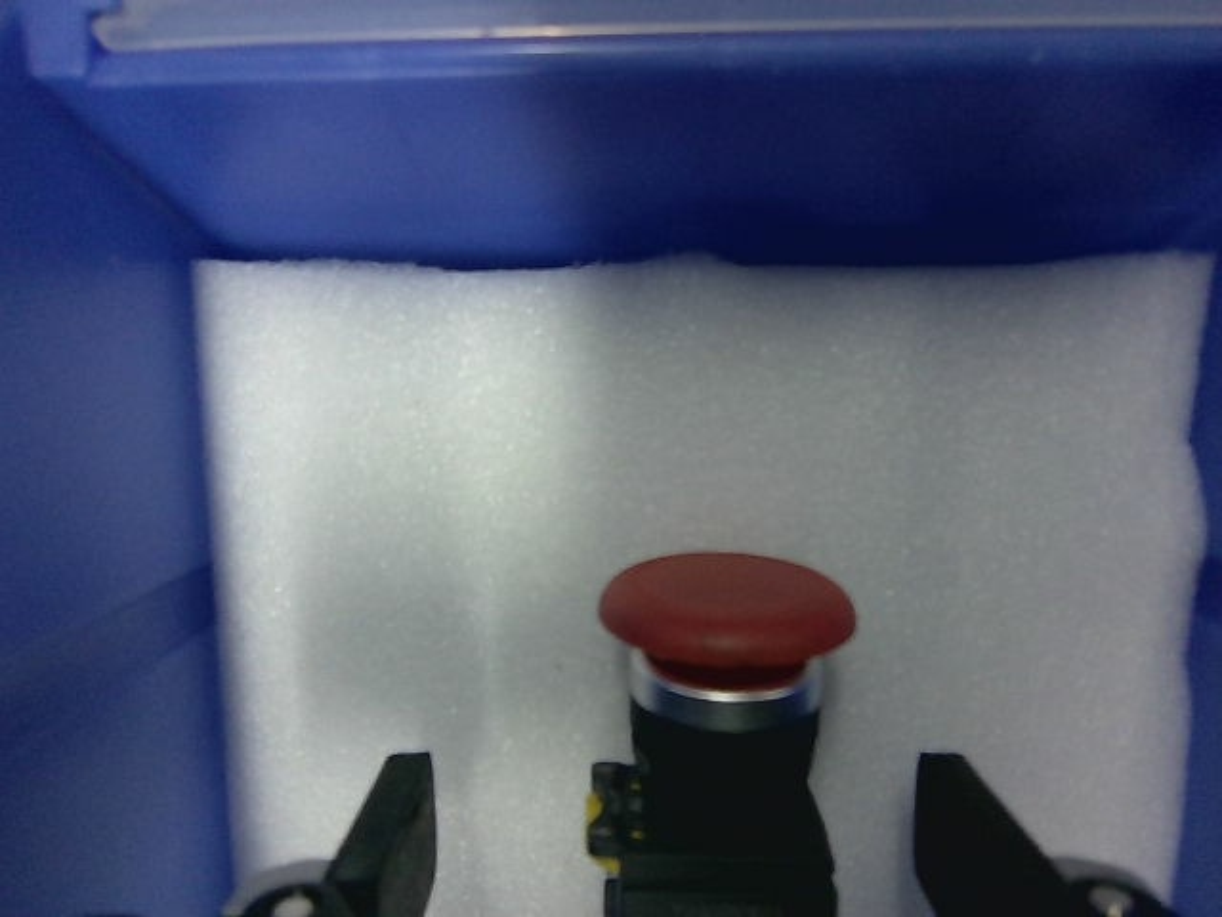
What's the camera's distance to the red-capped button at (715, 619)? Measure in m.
~0.126m
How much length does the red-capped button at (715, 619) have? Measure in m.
~0.038m
